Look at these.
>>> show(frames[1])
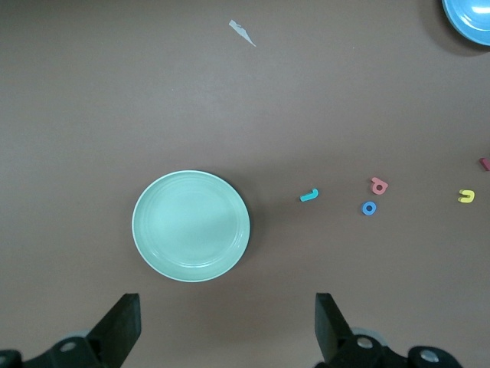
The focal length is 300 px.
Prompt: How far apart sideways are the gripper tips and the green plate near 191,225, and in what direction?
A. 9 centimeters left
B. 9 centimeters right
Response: A

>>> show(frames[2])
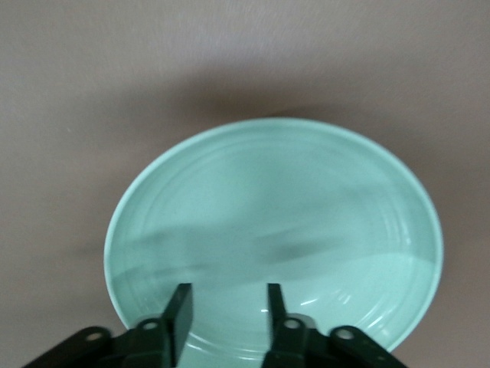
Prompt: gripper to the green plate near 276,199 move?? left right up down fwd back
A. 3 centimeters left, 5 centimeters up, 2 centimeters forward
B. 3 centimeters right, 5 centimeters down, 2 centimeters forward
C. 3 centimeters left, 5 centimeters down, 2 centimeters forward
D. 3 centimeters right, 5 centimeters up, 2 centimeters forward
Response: D

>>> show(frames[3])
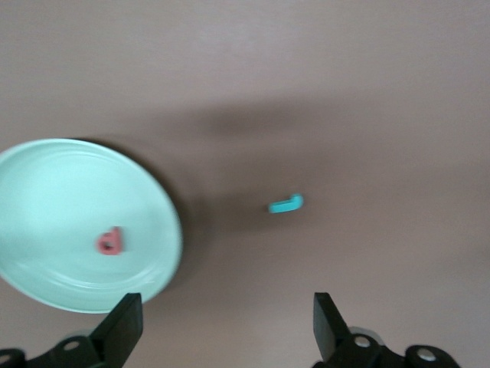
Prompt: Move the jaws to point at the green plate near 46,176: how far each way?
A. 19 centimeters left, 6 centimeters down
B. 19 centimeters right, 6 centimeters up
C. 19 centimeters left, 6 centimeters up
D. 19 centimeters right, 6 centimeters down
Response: C

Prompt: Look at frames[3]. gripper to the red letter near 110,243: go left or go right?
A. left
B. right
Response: A

